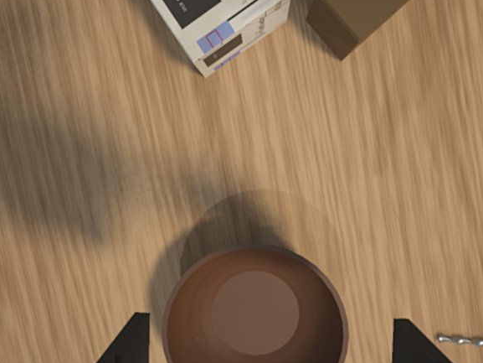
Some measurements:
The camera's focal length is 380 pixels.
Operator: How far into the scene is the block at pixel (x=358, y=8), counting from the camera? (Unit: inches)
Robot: Close to 7.3 in.
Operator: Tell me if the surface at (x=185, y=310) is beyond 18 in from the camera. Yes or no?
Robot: No
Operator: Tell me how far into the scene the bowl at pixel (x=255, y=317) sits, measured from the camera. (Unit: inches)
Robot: About 9.6 in.
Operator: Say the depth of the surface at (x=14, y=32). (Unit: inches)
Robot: It's about 9.5 in away.
